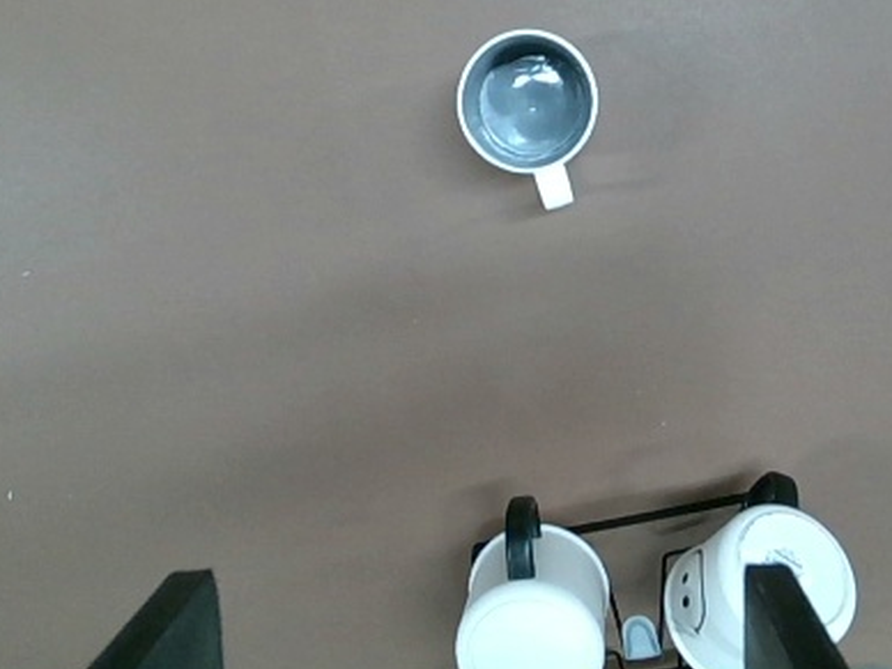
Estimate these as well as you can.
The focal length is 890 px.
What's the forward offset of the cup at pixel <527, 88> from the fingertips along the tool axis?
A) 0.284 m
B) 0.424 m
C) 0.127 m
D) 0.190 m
B
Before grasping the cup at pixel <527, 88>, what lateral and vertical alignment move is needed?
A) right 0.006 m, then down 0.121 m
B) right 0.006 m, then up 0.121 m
B
